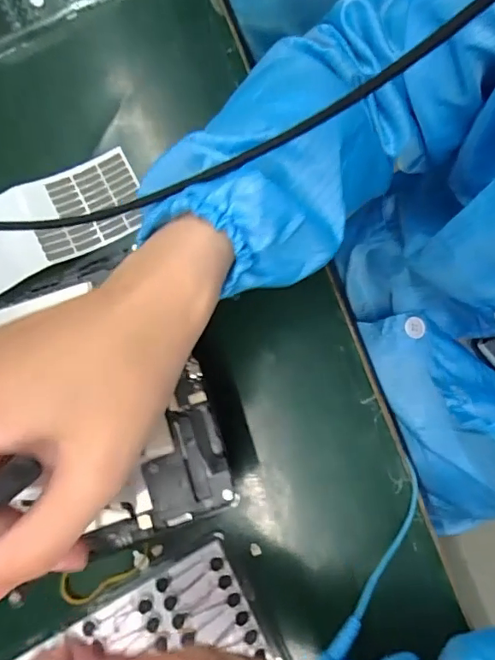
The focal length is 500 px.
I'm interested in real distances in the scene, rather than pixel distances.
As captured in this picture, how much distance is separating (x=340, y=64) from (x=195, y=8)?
189mm

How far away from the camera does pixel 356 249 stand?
490 millimetres

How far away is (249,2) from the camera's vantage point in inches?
25.24

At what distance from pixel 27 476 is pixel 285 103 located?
0.222 m

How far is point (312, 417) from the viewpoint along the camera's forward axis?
0.354 m

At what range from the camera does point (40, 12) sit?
41.7 cm

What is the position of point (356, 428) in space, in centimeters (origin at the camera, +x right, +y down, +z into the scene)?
(7.9, 6.6, 34.9)

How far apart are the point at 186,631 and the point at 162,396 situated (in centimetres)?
21.2

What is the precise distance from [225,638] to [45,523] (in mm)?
204

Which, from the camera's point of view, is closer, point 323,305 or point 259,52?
point 323,305

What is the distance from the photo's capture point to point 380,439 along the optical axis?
0.345 m

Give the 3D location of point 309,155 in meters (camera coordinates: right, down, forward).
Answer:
(0.035, -0.097, 0.259)

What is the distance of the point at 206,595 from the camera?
33.5 cm

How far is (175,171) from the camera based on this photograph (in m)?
0.268

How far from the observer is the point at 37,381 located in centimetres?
17.5

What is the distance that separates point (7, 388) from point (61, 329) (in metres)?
0.027

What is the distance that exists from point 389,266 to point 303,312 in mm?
147

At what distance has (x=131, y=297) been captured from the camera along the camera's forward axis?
201 millimetres

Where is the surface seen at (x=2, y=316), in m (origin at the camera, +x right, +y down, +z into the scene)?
(-0.137, -0.011, 0.297)
